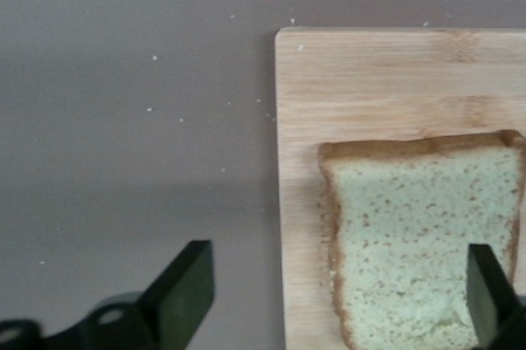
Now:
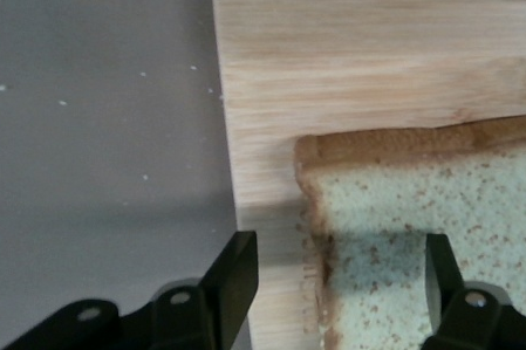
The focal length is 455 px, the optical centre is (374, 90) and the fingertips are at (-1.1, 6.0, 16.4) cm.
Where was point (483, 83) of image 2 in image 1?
[436, 113]
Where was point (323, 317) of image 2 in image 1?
[333, 264]
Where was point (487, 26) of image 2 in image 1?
[437, 77]
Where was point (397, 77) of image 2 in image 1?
[382, 108]
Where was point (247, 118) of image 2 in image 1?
[290, 131]
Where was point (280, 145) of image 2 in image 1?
[310, 148]
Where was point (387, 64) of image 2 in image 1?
[375, 100]
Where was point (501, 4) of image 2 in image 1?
[445, 64]
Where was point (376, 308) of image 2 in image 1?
[367, 259]
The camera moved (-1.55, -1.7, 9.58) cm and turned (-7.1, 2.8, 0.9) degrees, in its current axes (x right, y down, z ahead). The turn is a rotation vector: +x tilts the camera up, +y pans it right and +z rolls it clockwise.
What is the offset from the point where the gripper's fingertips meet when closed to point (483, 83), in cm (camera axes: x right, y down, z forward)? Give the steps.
Same point in image 1: (436, 113)
Lens distortion: small
Without the rotation = (436, 113) rotated by (7.1, -2.8, -0.9) degrees = (413, 56)
Disparity in x = 413 - 483 = -70 px
Pixels from centre = 413 - 374 = 39 px
Depth = (focal length · move right - pixels from centre · move ahead) / disparity = (455 · (-1.55) - 39 · 9.58) / (-70) = (-705.25 - 373.62) / (-70) = -1078.87 / (-70) = 15.4 cm
Right of the camera = (x - centre x) · depth / focal length = (483 - 374) · 15.4 / 455 = 3.7 cm
Down from the camera = (y - centre y) · depth / focal length = (83 - 90) · 15.4 / 455 = -0.2 cm
From the fingertips = (right, down, depth) - fingertips = (3.7, -0.2, 15.4) - (-1.1, 6.0, 16.4) = (4.8, -6.2, -1.0) cm
Would the fingertips close on that exact spot? no
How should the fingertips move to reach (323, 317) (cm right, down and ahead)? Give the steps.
Same point in image 1: (333, 264)
Lens distortion: small
Without the rotation = (333, 264) rotated by (7.1, -2.8, -0.9) degrees = (315, 203)
Disparity in y = 203 - 317 = -114 px
Pixels from centre = 203 - 90 = 113 px
Depth = (focal length · move down - pixels from centre · move ahead) / disparity = (455 · (-1.7) - 113 · 9.58) / (-114) = (-773.5 - 1082.54) / (-114) = -1856.04 / (-114) = 16.3 cm
Right of the camera = (x - centre x) · depth / focal length = (323 - 374) · 16.3 / 455 = -1.8 cm
Down from the camera = (y - centre y) · depth / focal length = (317 - 90) · 16.3 / 455 = 8.1 cm
From the fingertips = (right, down, depth) - fingertips = (-1.8, 8.1, 16.3) - (-1.1, 6.0, 16.4) = (-0.7, 2.1, -0.1) cm
Would the fingertips close on that exact spot? no
